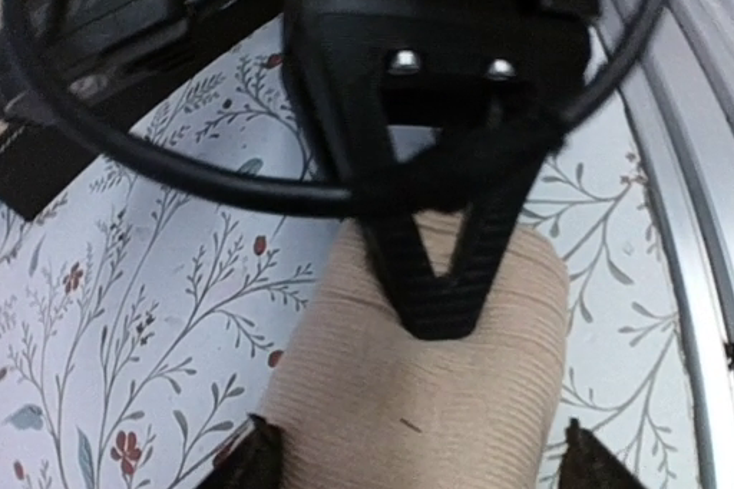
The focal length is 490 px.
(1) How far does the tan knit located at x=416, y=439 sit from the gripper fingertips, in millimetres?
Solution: 12 millimetres
